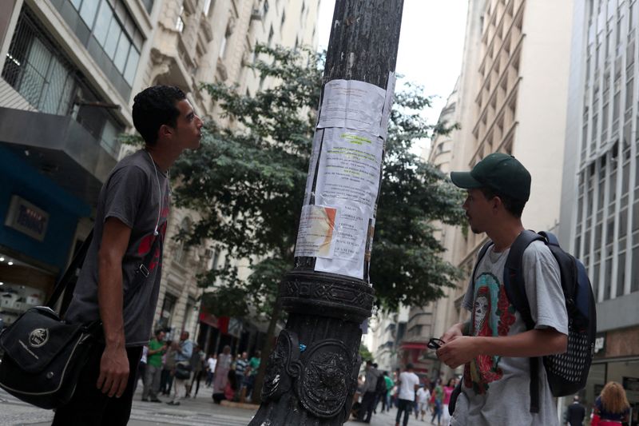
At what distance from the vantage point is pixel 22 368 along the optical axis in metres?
2.10

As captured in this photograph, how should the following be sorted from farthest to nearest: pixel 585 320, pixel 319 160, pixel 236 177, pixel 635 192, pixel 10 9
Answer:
pixel 635 192
pixel 236 177
pixel 10 9
pixel 319 160
pixel 585 320

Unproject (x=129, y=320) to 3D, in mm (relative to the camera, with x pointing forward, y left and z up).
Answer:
(2350, 681, -387)

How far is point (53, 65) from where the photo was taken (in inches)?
613

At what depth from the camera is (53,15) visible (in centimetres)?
1467

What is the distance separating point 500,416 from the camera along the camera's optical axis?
7.36 ft

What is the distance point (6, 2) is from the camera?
12.9m

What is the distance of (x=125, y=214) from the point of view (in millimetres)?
2312

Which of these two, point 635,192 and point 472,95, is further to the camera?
point 472,95

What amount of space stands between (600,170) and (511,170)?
25.5 m

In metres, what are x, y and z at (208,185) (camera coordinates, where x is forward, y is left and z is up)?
(17.14, 2.92, 0.71)

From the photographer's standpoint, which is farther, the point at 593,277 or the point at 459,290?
the point at 459,290

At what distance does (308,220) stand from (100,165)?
44.0 ft

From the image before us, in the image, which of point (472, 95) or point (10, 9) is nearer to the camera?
point (10, 9)

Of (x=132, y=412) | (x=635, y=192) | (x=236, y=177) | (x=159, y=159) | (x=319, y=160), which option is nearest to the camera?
(x=159, y=159)

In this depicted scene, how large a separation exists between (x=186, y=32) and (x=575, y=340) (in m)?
24.9

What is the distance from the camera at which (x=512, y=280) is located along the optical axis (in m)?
2.32

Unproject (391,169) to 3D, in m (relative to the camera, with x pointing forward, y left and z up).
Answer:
(17.50, -1.93, 1.17)

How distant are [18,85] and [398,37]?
12533mm

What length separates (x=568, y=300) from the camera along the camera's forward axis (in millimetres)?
2217

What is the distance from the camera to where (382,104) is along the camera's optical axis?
385 cm

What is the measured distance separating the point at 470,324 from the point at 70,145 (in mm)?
13008

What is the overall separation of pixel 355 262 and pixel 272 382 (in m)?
0.79
